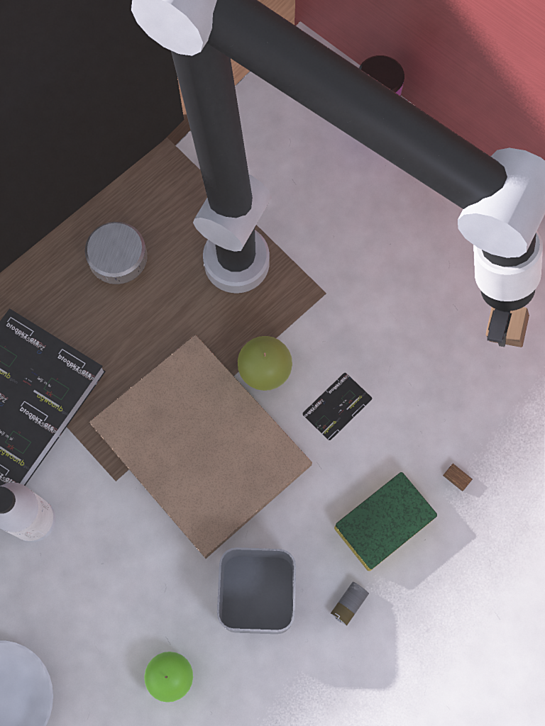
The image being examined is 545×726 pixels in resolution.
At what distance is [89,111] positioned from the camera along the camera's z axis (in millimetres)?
1913

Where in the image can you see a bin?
(256, 590)

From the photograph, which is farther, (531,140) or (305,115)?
(305,115)

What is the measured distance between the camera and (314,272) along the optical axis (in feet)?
4.668

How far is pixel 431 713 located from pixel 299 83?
80.3 centimetres

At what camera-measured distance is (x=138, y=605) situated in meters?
1.286

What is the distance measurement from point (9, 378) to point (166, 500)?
0.900 feet

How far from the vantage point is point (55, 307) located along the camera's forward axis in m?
1.403

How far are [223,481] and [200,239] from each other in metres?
0.360

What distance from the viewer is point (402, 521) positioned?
128.4cm

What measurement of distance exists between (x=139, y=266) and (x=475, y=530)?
587 millimetres

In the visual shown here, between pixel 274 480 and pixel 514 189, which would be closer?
pixel 514 189

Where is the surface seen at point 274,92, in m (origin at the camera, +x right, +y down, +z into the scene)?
(0.004, -0.413, 1.509)

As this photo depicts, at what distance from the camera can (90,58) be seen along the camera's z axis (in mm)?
1793

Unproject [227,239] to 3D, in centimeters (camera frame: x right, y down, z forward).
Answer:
(-5.7, -15.5, 124.6)

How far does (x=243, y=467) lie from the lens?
131.3 cm

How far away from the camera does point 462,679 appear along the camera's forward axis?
1260mm

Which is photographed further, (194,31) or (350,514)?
(350,514)

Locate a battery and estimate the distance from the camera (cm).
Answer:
(349, 603), 126.2 cm
